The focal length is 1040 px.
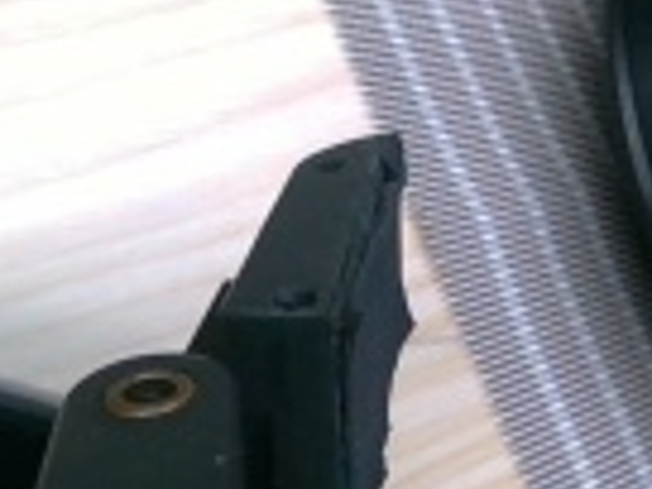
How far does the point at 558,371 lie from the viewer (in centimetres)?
20.1

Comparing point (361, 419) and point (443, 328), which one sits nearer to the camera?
point (361, 419)

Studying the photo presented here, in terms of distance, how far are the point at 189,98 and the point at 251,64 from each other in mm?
15

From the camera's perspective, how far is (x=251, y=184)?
7.64 inches

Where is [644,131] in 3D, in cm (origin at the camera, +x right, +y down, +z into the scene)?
(6.5, -2.3, 20.4)

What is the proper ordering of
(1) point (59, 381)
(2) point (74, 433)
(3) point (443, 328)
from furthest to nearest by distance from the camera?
(3) point (443, 328) → (1) point (59, 381) → (2) point (74, 433)

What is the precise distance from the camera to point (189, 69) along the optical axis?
19.9 centimetres

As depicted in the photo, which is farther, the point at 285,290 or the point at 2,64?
the point at 2,64

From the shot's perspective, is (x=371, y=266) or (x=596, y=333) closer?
(x=371, y=266)

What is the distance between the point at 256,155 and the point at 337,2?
42 mm

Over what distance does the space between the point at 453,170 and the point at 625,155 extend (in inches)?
1.38

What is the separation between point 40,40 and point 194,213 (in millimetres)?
41

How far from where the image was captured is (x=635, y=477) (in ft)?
0.648

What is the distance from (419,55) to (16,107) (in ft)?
0.265

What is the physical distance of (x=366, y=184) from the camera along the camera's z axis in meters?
0.097

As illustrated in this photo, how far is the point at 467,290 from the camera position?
0.201 meters

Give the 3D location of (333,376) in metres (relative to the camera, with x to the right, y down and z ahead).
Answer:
(0.001, 0.010, 0.078)

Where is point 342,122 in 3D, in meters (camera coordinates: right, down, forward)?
(0.004, -0.024, 0.206)

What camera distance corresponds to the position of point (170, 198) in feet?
0.616

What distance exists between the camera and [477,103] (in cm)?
22.0

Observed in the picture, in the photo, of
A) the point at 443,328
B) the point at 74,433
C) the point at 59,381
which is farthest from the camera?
the point at 443,328

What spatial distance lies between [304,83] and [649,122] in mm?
73

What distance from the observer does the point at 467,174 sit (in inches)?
8.31
